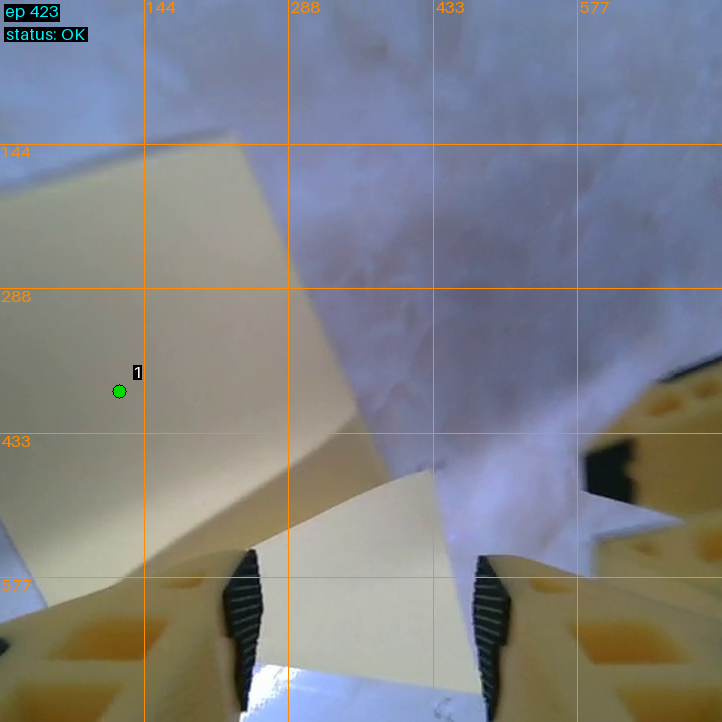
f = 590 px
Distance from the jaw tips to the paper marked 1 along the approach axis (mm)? Around 65 mm.
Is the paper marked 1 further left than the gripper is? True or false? True.
